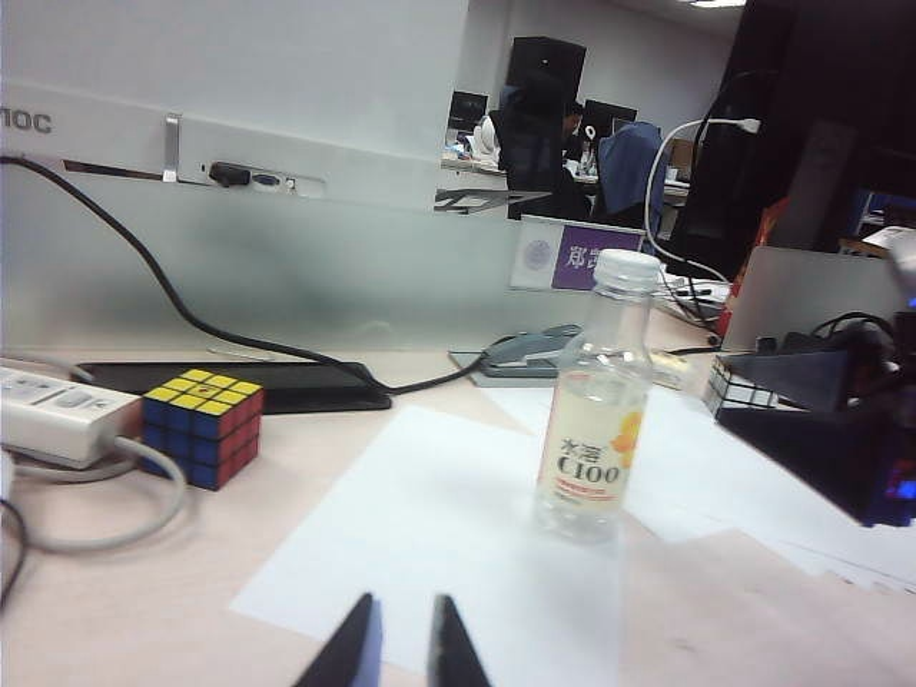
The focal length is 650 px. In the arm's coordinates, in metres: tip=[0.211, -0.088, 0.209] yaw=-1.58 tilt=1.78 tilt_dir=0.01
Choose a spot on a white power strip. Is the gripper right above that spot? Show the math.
White power strip: at (65, 412)
Where the gripper would land: below the picture
Gap right in the picture ≈ -0.240 m
Gap up in the picture ≈ 0.310 m
Picture right, in the arm's axes = (cos(yaw), sin(yaw)) = (cos(-1.58), sin(-1.58)) = (-0.009, -1.000)
Picture up, in the arm's axes = (-sin(yaw), cos(yaw)) = (1.000, -0.009)
Move = gap right · picture right + gap up · picture up = -0.240 · (-0.009, -1.000) + 0.310 · (1.000, -0.009) = (0.312, 0.237) m
Target = tip + move = (0.211, -0.088) + (0.312, 0.237) = (0.523, 0.149) m
Distance to move = √(0.312² + 0.237²) = 0.392 m
Lined up (within 0.02 m)? 0.392 ≥ 0.02, so no
